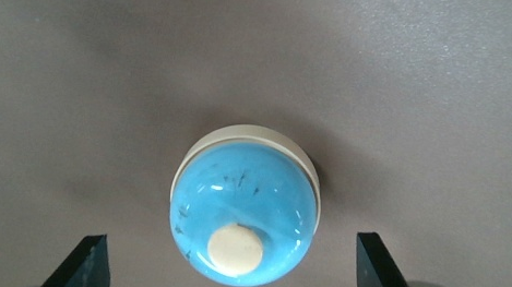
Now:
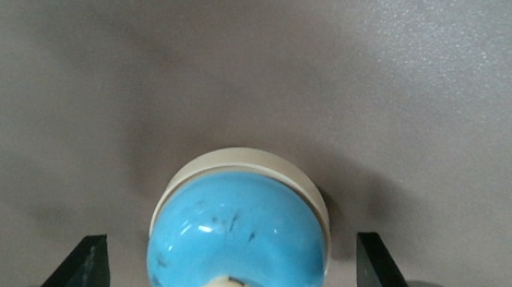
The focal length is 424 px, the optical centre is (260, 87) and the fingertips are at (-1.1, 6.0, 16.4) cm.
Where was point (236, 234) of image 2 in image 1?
[243, 189]
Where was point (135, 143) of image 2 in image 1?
[158, 120]
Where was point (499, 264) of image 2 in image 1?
[461, 222]
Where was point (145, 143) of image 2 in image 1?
[163, 120]
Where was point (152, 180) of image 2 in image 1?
[171, 151]
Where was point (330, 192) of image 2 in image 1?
[320, 162]
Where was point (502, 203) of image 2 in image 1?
[463, 171]
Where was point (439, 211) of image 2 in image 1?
[410, 177]
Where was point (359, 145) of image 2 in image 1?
[344, 122]
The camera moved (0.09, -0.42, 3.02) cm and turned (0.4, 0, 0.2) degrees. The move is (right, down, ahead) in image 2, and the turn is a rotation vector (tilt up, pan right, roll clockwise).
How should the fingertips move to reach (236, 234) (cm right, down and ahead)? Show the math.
In image 1: (243, 189)
Lens distortion: small
Corrected for the turn = (243, 189) rotated by (-0.4, 0, -0.2) degrees = (243, 192)
Parallax in y = 192 − 234 = -42 px
Pixels from centre = 192 − 87 = 105 px
Depth = (focal length × move down − pixels from centre × move ahead) ÷ parallax = (424 × (-0.42) − 105 × 3.02) ÷ (-42) = (-178.08 − 317.1) ÷ (-42) = -495.18 ÷ (-42) = 11.8 cm
Right of the camera = (x − centre x) × depth ÷ focal length = (236 − 260) × 11.8 ÷ 424 = -0.7 cm
Down from the camera = (y − centre y) × depth ÷ focal length = (234 − 87) × 11.8 ÷ 424 = 4.1 cm
Offset = (right, down, depth) − fingertips = (-0.7, 4.1, 11.8) − (-1.1, 6.0, 16.4) = (0.4, -1.9, -4.6) cm
Would the fingertips close on that exact spot? no
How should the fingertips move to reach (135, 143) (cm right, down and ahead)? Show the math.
In image 1: (158, 120)
Lens distortion: small
Corrected for the turn = (158, 120) rotated by (-0.4, 0, -0.2) degrees = (158, 123)
Parallax in x = 158 − 135 = 23 px
Pixels from centre = 158 − 260 = -102 px
Depth = (focal length × move right − pixels from centre × move ahead) ÷ parallax = (424 × 0.09 − (-102) × 3.02) ÷ 23 = (38.16 − (-308.04)) ÷ 23 = 346.2 ÷ 23 = 15.1 cm
Right of the camera = (x − centre x) × depth ÷ focal length = (135 − 260) × 15.1 ÷ 424 = -4.5 cm
Down from the camera = (y − centre y) × depth ÷ focal length = (143 − 87) × 15.1 ÷ 424 = 2.0 cm
Offset = (right, down, depth) − fingertips = (-4.5, 2.0, 15.1) − (-1.1, 6.0, 16.4) = (-3.4, -4.0, -1.3) cm
Would the fingertips close on that exact spot? no
